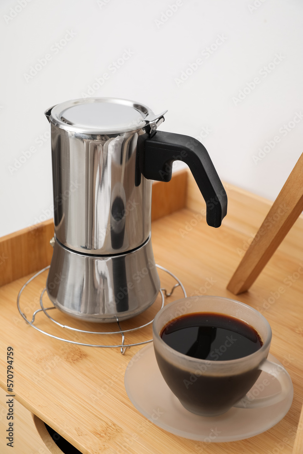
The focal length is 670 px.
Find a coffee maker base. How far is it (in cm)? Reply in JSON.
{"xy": [102, 283], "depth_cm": 58.4}
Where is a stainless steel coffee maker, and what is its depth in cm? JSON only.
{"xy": [114, 204], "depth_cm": 56.0}
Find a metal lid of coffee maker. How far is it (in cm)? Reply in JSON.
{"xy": [102, 115], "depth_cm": 55.3}
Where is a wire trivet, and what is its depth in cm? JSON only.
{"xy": [67, 327], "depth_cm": 60.4}
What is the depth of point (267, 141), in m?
0.770
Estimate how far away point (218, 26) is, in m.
0.776
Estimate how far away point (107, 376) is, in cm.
56.5
